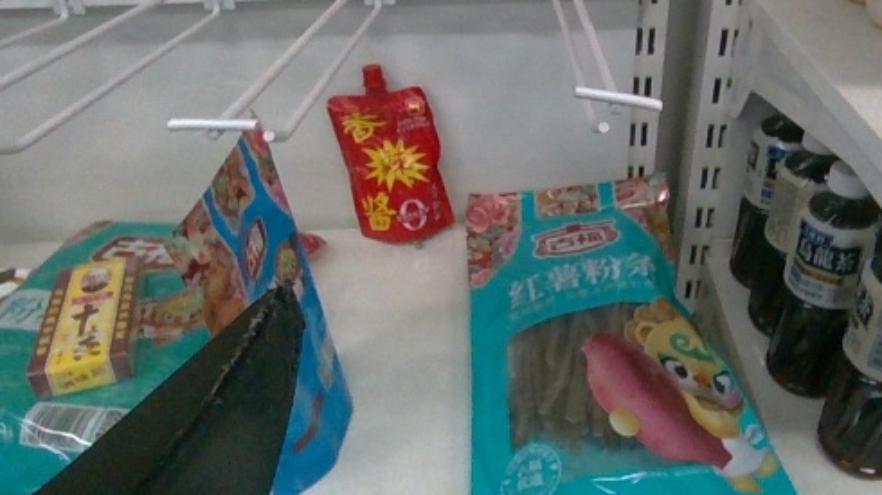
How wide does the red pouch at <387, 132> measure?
Best guess: 9.2 centimeters.
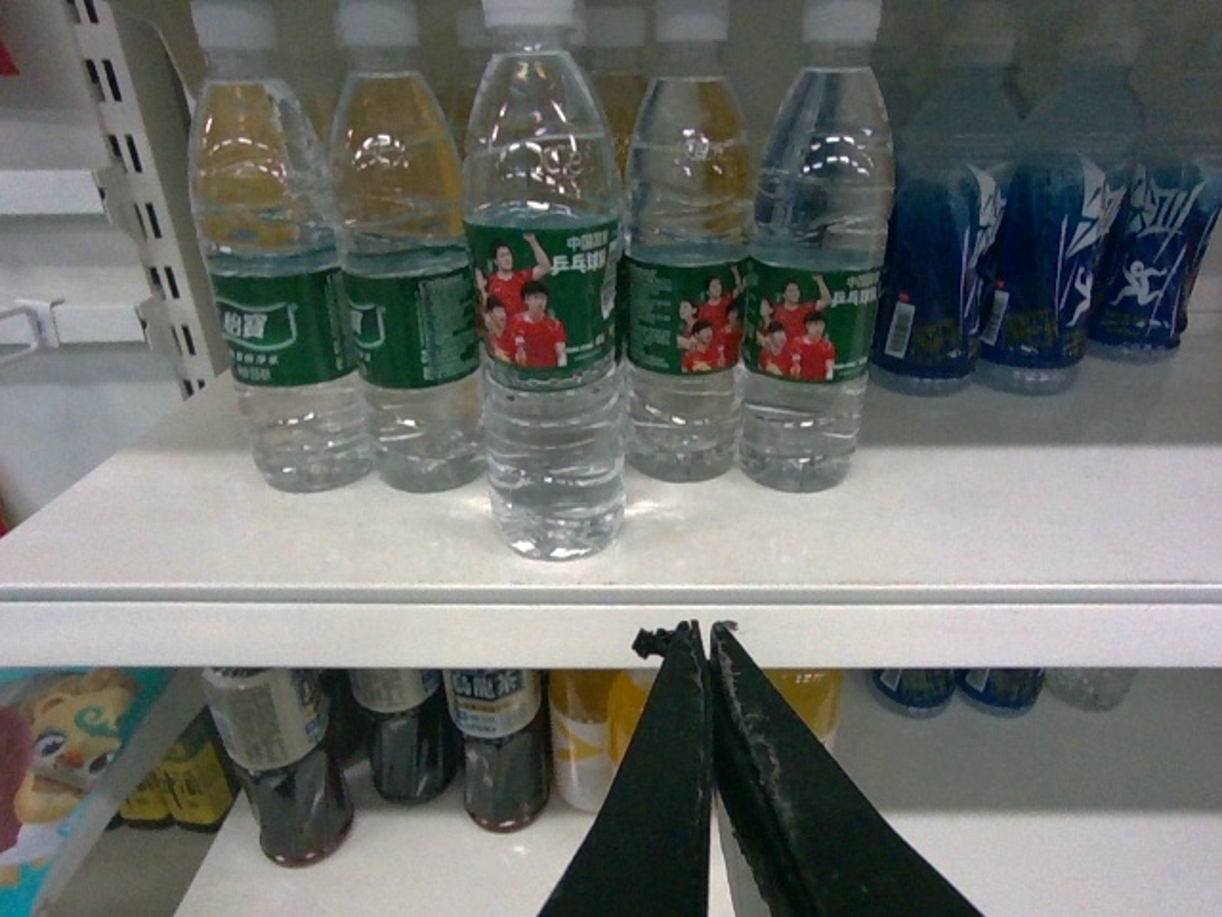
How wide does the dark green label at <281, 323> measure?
Best guess: 5.6 centimeters.
